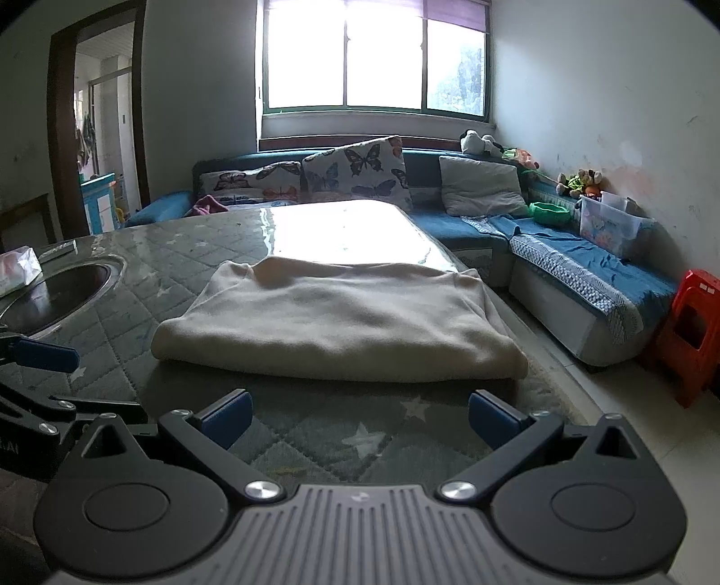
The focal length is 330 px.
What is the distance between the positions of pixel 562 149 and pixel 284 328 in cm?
251.6

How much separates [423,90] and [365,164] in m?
1.387

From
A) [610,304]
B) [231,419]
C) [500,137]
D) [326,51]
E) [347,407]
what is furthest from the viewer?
[500,137]

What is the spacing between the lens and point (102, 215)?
8.302 feet

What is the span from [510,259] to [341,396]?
1651 millimetres

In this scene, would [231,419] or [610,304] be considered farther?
[610,304]

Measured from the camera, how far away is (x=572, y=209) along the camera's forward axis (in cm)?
169.1

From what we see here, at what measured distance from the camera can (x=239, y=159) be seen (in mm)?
1793

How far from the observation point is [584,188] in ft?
5.481

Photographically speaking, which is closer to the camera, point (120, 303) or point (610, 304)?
point (120, 303)

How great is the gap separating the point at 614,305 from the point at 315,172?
165.7 cm

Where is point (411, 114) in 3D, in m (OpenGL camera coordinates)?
(0.441, 1.679, -2.476)

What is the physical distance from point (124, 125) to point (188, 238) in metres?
4.338

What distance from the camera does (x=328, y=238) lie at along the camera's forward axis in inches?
19.35

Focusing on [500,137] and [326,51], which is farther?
[500,137]

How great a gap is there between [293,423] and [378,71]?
304.4 centimetres

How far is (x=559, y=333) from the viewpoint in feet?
4.343

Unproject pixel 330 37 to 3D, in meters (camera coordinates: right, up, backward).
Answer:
(-0.244, 2.319, -2.114)

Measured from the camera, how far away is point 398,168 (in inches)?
74.19

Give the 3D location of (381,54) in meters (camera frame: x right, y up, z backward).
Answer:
(0.187, 2.227, -2.263)

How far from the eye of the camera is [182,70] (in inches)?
58.27

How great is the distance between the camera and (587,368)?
3.964 ft

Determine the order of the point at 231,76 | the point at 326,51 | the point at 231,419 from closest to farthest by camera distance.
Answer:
1. the point at 231,419
2. the point at 231,76
3. the point at 326,51
